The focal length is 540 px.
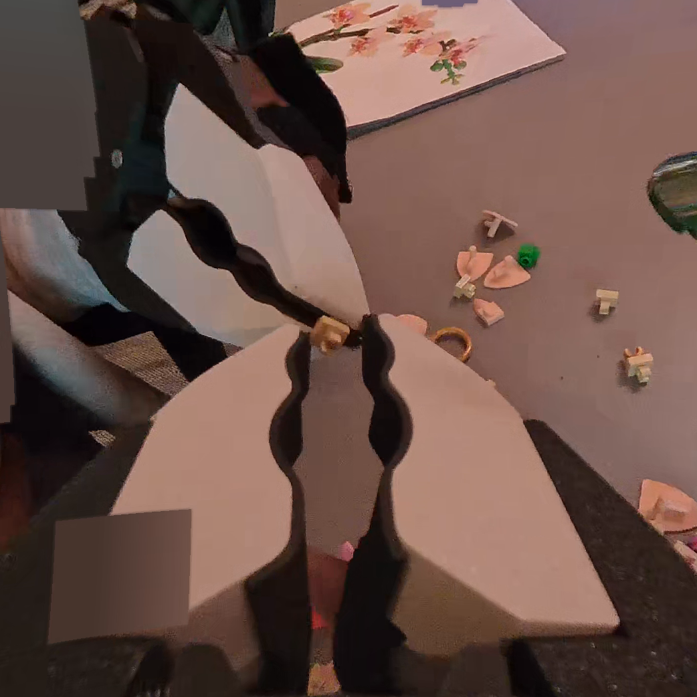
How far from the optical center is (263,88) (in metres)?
0.187

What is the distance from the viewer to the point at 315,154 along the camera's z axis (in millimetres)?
194

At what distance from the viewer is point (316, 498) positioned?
20.3 centimetres

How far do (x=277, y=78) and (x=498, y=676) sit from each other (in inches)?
7.83

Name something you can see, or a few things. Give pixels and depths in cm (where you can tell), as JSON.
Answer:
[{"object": "gold ring", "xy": [453, 342]}, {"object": "instruction booklet", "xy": [419, 49], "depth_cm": 39.4}]

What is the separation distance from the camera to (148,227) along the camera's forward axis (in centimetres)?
18.0

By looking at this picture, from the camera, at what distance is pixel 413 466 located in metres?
0.083

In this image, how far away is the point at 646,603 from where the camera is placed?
2.52 inches

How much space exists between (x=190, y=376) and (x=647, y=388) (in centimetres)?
33.9

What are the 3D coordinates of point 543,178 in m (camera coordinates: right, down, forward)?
(0.099, -0.085, 0.277)

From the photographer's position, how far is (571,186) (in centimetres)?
26.9

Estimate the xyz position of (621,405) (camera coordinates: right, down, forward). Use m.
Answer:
(0.098, 0.021, 0.193)

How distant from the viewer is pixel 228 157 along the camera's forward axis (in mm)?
154
